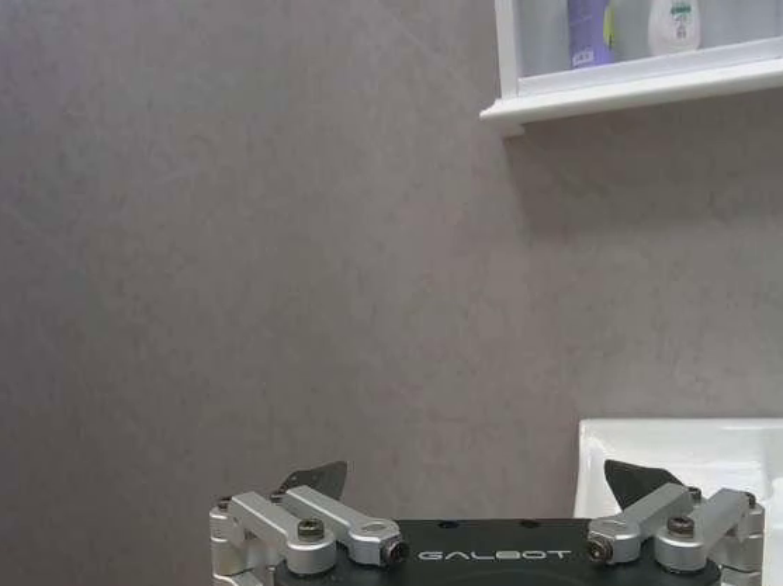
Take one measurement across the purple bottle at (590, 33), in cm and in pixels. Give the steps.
True span: about 4.2 cm
Opposite edges: (570, 34), (612, 33)
Span in the image = sqrt((612 - 570)^2 + (34 - 33)^2) = 42 px
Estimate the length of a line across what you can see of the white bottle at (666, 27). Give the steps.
True span: about 4.7 cm
Opposite edges: (648, 27), (700, 27)
Span in the image = 700 - 648 = 52 px
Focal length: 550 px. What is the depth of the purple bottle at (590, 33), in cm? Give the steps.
Depth = focal length * true span / span in the image = 550 * 4.2 / 42 = 55.0 cm
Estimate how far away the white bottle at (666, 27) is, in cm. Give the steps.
Depth = focal length * true span / span in the image = 550 * 4.7 / 52 = 49.7 cm
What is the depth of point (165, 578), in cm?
99.6
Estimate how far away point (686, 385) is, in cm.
68.3
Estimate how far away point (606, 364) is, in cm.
70.2
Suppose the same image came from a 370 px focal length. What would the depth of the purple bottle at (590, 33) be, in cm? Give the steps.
Depth = focal length * true span / span in the image = 370 * 4.2 / 42 = 37.0 cm
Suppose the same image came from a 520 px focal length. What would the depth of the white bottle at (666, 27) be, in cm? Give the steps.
Depth = focal length * true span / span in the image = 520 * 4.7 / 52 = 47.0 cm
